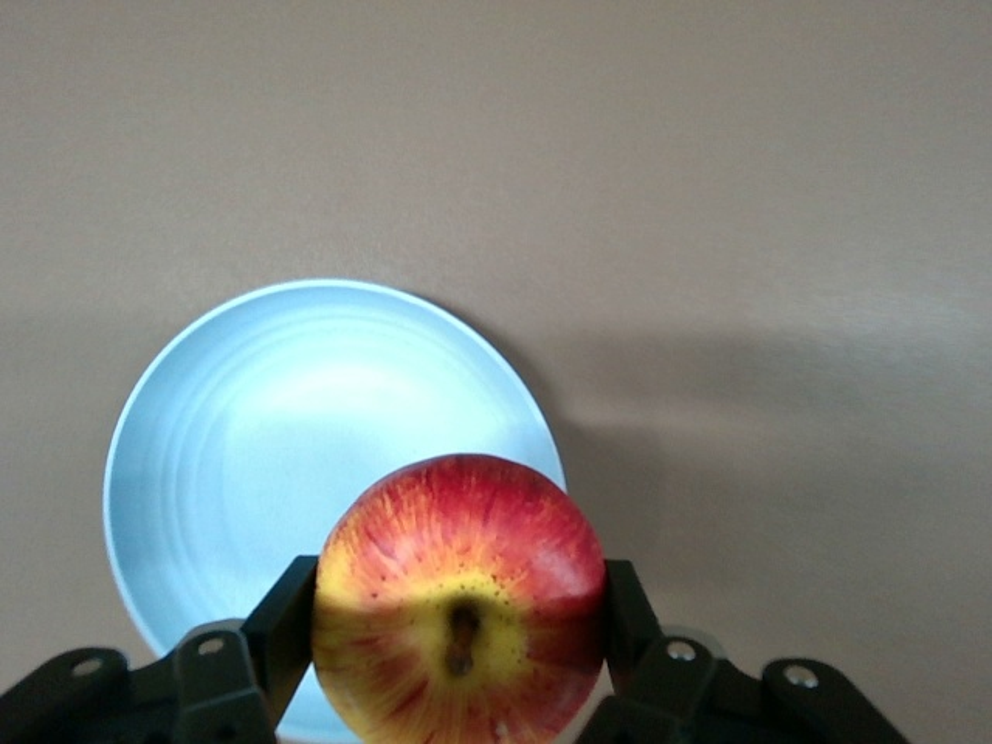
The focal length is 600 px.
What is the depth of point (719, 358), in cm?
26.1
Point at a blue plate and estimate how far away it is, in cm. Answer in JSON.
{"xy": [279, 436], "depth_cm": 26.5}
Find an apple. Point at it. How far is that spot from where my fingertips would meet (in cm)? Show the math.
Where the fingertips would meet: pixel (463, 605), depth ~ 16.4 cm
Apple: pixel (458, 599), depth ~ 12.3 cm
Forward = object depth - fingertip depth = 12.3 - 16.4 = -4.1 cm
Right of the fingertips ~ 0.2 cm
Down from the fingertips ~ -1.7 cm
Total distance = sqrt(forward**2 + right**2 + down**2) = sqrt((-4.1)**2 + 0.2**2 + (-1.7)**2) = 4.4 cm
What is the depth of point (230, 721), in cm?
8.4
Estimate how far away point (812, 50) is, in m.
0.252
